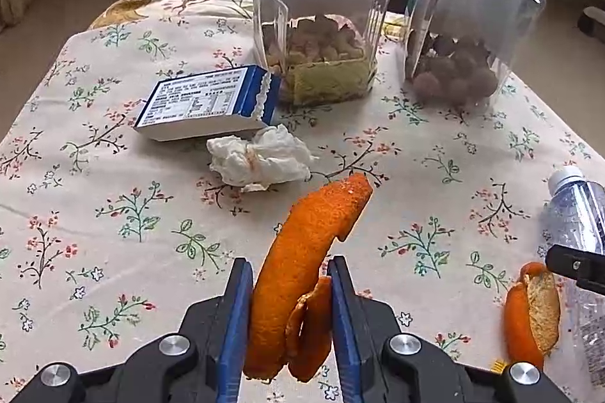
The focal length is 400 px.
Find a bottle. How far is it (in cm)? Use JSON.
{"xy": [576, 223], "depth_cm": 22.9}
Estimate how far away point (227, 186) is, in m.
0.27
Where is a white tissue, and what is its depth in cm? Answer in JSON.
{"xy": [274, 157], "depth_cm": 25.1}
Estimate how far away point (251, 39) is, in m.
0.36
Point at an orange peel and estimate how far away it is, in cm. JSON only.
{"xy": [291, 306], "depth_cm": 10.2}
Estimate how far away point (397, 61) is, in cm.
35.9
